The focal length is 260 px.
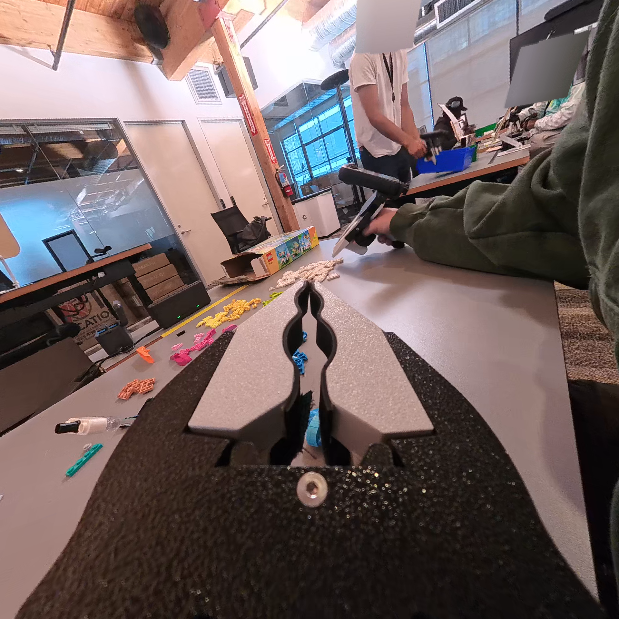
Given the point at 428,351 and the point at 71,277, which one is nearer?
the point at 428,351

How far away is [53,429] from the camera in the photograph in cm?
33.2

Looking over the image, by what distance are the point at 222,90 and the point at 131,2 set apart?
1533mm

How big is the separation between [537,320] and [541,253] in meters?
0.086

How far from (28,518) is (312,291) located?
12.10 inches

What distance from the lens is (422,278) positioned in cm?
38.0

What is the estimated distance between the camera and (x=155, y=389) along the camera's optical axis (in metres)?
0.341

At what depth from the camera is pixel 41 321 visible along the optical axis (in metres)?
1.905

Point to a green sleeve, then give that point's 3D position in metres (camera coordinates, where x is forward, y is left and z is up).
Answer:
(502, 228), at (0.292, -0.217, 0.091)

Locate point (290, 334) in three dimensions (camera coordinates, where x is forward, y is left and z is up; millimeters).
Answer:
(100, 7, -9)

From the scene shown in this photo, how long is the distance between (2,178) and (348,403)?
4.353m

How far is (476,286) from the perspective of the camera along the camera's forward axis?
1.026 ft

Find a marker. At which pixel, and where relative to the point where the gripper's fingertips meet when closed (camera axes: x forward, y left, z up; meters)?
(87, 427), offset (0.119, 0.232, -0.138)

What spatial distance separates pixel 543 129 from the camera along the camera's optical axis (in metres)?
2.219

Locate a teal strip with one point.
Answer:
(83, 459)

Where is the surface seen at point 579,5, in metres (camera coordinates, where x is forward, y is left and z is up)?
(3.369, -3.503, 3.946)

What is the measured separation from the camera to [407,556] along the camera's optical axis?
0.137 feet

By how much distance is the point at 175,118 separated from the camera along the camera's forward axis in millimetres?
3877

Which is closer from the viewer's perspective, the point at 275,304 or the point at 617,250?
the point at 275,304

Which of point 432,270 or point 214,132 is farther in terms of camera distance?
point 214,132
